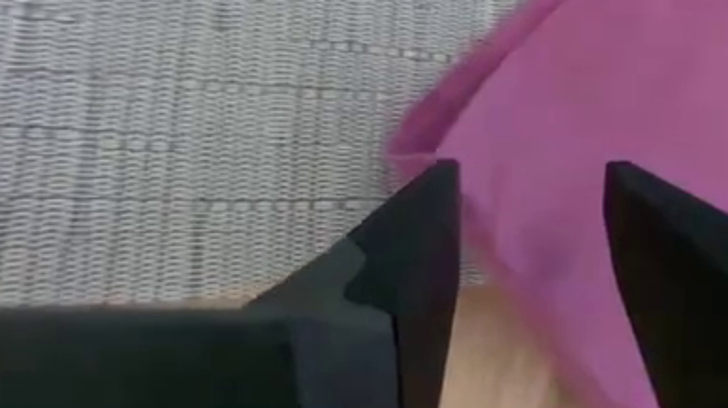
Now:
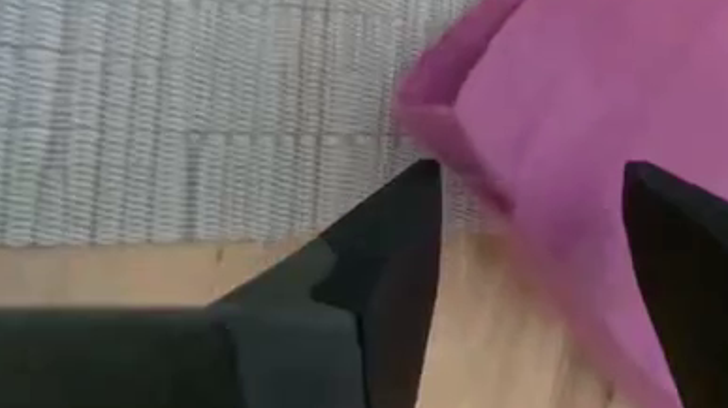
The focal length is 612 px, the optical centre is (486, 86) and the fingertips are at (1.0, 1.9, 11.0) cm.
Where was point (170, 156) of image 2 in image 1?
[178, 222]
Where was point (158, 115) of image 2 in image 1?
[168, 185]
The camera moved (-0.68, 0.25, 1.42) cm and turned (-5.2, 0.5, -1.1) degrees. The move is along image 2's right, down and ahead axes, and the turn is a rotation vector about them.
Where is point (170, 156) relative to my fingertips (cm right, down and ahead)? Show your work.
Same point in image 1: (178, 222)
Lens distortion: small
Corrected for the turn = (178, 222) rotated by (5.2, -0.5, 1.1) degrees = (174, 159)
Disparity in x = 174 - 170 = 4 px, too small to triangulate
Depth ≈ 10.7 cm
Right of the camera = (x - centre x) · depth / focal length = (170 - 486) · 10.7 / 612 = -5.5 cm
Down from the camera = (y - centre y) · depth / focal length = (156 - 86) · 10.7 / 612 = 1.2 cm
From the fingertips = (right, down, depth) - fingertips = (-5.5, 1.2, 10.7) - (1.0, 1.9, 11.0) = (-6.5, -0.7, -0.3) cm
If I closed now, would that point be between the fingertips? no
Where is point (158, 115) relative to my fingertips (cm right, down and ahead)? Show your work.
Same point in image 1: (168, 185)
Lens distortion: small
Corrected for the turn = (168, 185) rotated by (5.2, -0.5, 1.1) degrees = (163, 123)
Disparity in y = 123 - 115 = 8 px, too small to triangulate
Depth ≈ 10.6 cm
Right of the camera = (x - centre x) · depth / focal length = (158 - 486) · 10.6 / 612 = -5.7 cm
Down from the camera = (y - centre y) · depth / focal length = (115 - 86) · 10.6 / 612 = 0.5 cm
From the fingertips = (right, down, depth) - fingertips = (-5.7, 0.5, 10.6) - (1.0, 1.9, 11.0) = (-6.7, -1.4, -0.4) cm
If I closed now, would that point be between the fingertips? no
